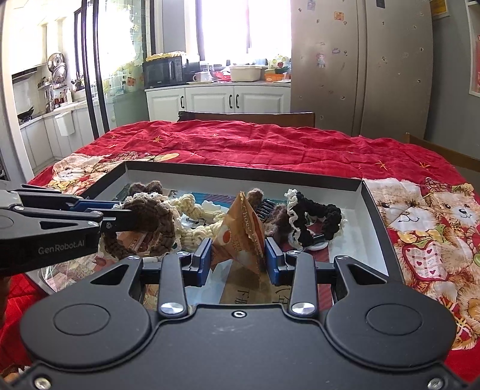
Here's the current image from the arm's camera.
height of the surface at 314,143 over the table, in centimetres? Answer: 0.0 cm
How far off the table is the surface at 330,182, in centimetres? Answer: 2.7 cm
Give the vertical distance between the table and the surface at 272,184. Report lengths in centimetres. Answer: 1.9 cm
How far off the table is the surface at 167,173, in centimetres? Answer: 2.2 cm
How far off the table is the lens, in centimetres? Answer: 14.7 cm
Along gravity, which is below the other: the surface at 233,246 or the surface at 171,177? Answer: the surface at 171,177
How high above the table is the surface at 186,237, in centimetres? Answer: 2.0 cm
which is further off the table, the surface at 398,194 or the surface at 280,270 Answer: the surface at 280,270
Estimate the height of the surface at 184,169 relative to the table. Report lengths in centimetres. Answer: 2.8 cm
